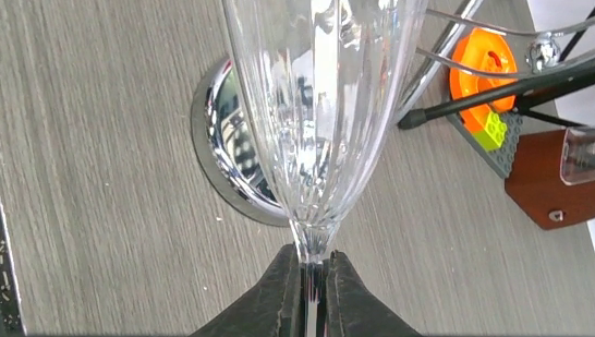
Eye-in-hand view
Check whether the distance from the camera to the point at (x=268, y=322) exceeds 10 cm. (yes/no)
no
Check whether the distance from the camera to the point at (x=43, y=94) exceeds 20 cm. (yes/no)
yes
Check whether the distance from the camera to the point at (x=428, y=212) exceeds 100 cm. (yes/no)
no
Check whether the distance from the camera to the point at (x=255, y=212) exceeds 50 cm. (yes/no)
no
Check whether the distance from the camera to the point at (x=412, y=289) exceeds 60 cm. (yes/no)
no
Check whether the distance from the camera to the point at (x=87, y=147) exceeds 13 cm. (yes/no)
yes
